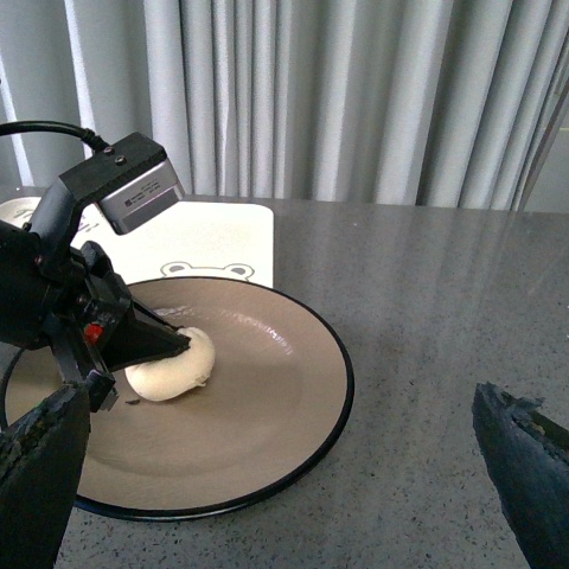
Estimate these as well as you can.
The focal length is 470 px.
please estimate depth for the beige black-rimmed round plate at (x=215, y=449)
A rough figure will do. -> 11 inches
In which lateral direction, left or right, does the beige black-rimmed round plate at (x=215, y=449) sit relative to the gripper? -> left
